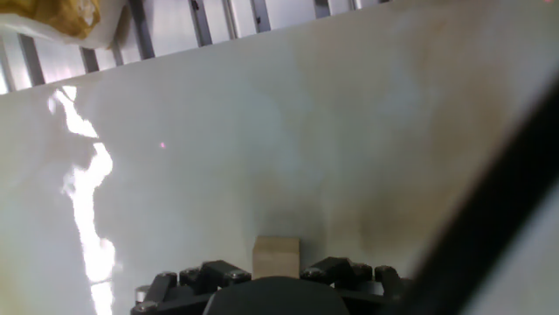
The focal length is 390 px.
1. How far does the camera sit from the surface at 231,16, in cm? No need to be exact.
I'd estimate 23 centimeters.
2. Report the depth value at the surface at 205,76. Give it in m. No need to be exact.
It's 0.23 meters away.
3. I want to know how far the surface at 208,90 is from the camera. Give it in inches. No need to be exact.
Its depth is about 9 inches.
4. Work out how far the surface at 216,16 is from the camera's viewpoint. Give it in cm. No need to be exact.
Roughly 23 centimeters.
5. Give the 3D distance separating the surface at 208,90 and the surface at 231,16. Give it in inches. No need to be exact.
That's roughly 2 inches.
